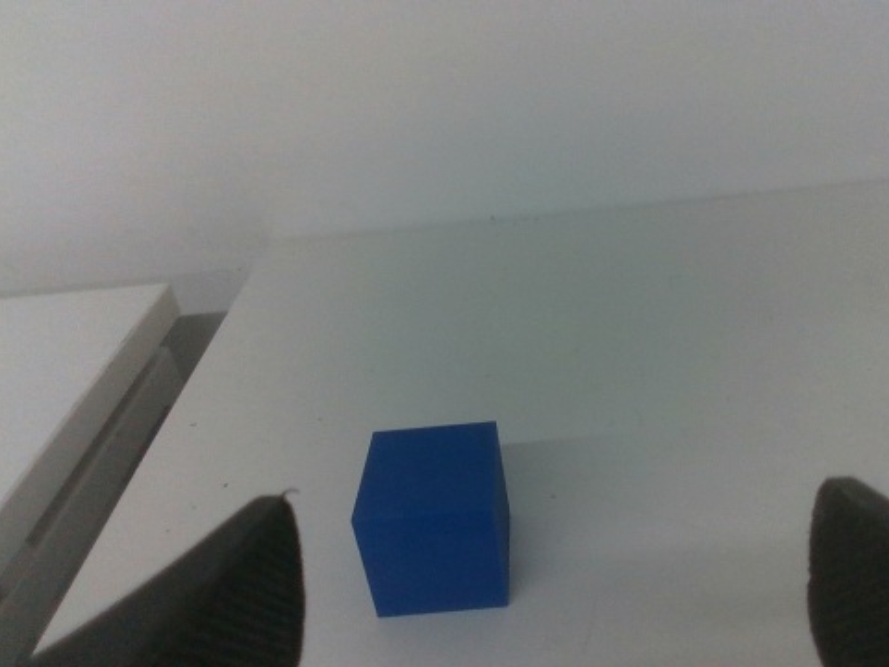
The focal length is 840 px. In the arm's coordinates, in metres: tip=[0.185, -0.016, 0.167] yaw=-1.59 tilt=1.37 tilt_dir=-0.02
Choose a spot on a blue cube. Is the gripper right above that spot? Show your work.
Blue cube: at (430, 521)
Where the gripper would land: below the picture
Error right in the picture ≈ -0.043 m
Error up in the picture ≈ 0.124 m
Picture right, in the arm's axes = (cos(yaw), sin(yaw)) = (cos(-1.59), sin(-1.59)) = (-0.019, -1.000)
Picture up, in the arm's axes = (-sin(yaw), cos(yaw)) = (1.000, -0.019)
Move = error right × picture right + error up × picture up = -0.043 × (-0.019, -1.000) + 0.124 × (1.000, -0.019) = (0.125, 0.041) m
Goal = tip + move = (0.185, -0.016) + (0.125, 0.041) = (0.310, 0.025) m
Distance to move = √(0.125² + 0.041²) = 0.132 m
Lined up (within 0.02 m)? 0.132 ≥ 0.02, so no
